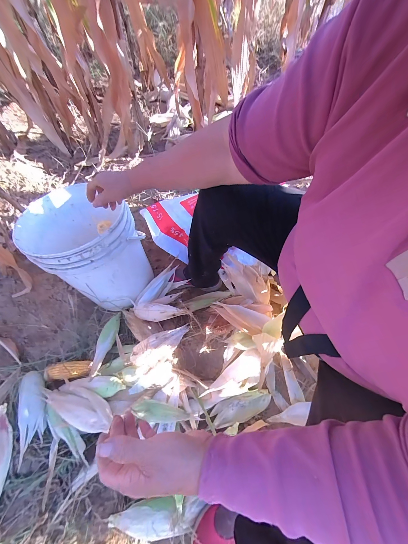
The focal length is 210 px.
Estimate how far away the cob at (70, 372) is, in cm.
70.0
